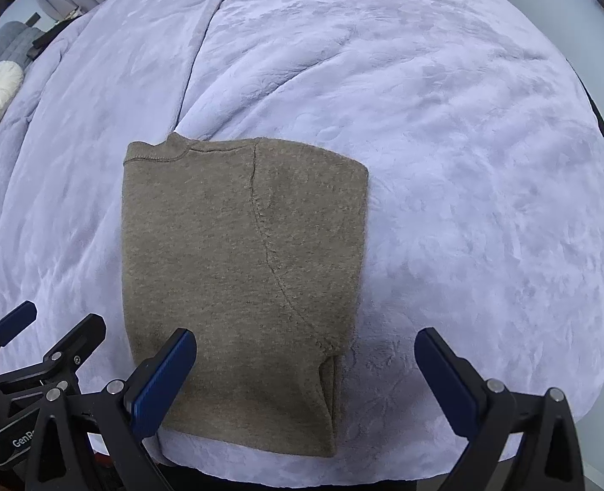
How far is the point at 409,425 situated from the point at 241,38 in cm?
50.5

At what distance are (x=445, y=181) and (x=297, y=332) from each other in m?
0.196

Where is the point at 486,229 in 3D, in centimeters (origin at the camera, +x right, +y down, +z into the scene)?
(18.0, -1.7, 20.9)

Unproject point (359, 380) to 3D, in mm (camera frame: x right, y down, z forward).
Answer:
(50, 117, 202)

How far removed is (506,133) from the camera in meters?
0.218

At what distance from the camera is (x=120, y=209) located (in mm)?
258

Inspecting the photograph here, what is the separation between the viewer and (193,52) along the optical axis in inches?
11.12

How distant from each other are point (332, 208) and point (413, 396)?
181 mm

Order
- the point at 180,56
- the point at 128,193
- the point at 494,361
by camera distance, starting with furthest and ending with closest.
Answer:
the point at 180,56, the point at 128,193, the point at 494,361

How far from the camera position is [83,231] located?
0.876ft

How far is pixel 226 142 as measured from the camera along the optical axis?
0.776ft

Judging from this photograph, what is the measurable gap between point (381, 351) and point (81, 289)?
36.3 cm

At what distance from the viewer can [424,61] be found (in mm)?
238

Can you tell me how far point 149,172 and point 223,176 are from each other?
0.087 metres

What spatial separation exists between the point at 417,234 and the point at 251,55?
300 mm

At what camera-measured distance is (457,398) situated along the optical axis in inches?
2.54

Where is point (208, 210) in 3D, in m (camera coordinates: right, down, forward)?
(-0.081, -0.031, 0.217)

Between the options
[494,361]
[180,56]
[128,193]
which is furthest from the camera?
[180,56]

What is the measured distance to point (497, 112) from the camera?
0.221m

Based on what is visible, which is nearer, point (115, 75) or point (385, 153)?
point (385, 153)

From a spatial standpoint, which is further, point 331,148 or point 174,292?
point 331,148

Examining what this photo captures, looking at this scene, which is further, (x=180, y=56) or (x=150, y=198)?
(x=180, y=56)

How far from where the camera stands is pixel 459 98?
232mm
